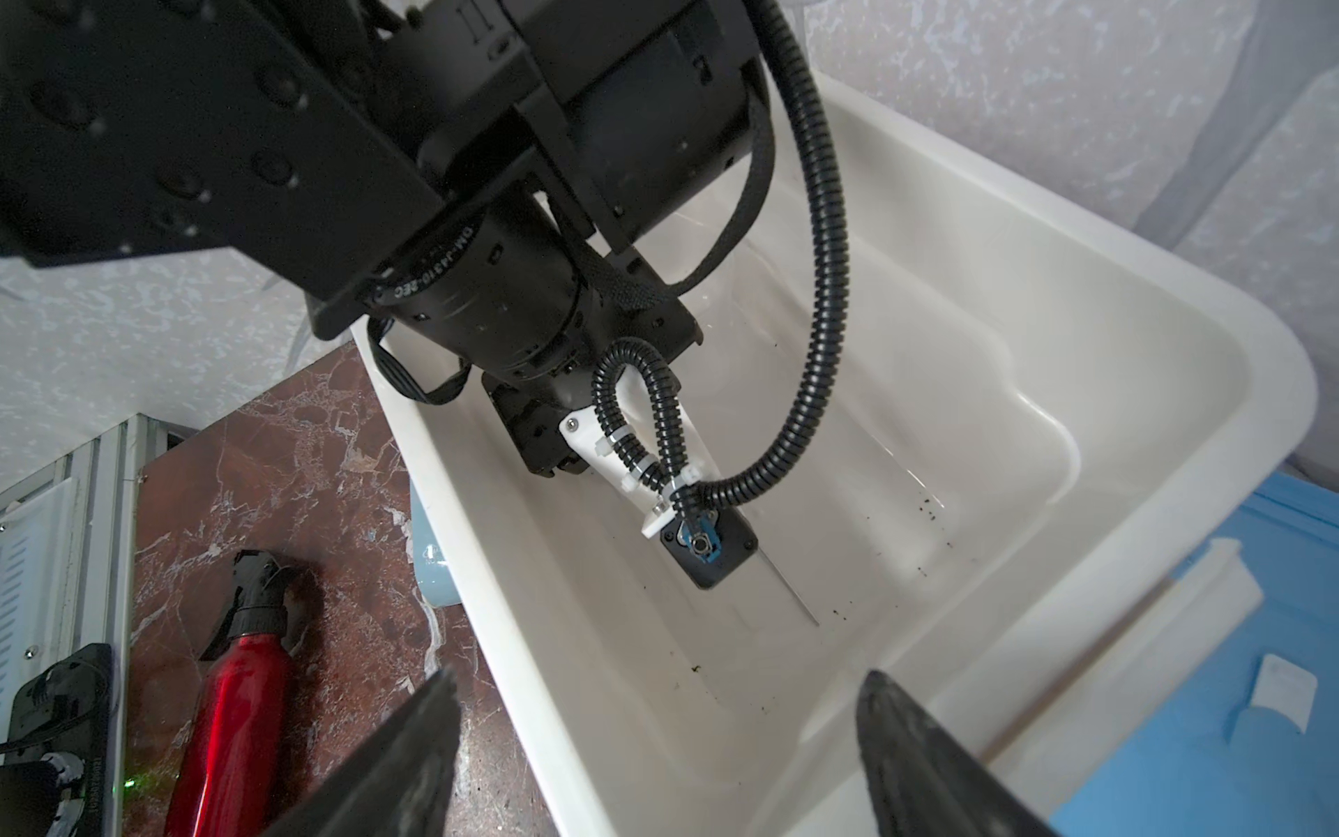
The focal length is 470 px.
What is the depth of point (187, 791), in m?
0.271
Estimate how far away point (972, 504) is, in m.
0.267
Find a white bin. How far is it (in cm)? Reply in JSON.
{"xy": [1076, 393], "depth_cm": 18.4}
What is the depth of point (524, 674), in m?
0.136
